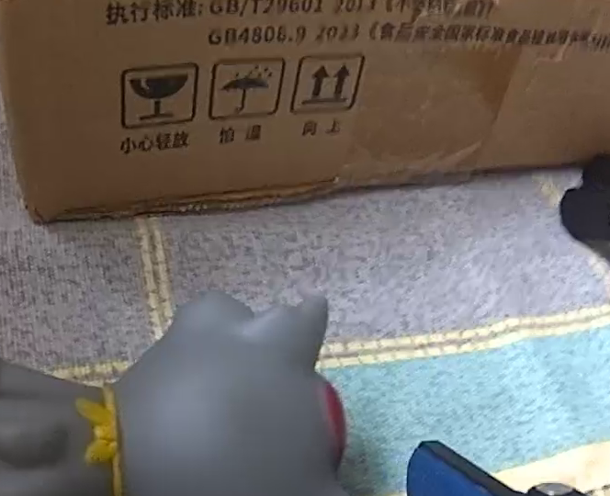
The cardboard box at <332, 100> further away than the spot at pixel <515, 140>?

No

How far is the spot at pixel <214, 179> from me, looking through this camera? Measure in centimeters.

20.1 cm

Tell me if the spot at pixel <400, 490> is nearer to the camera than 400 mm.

Yes

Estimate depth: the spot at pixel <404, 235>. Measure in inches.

8.6 in

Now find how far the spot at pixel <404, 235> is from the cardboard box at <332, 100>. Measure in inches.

2.0 in

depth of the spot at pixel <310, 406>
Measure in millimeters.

128 mm

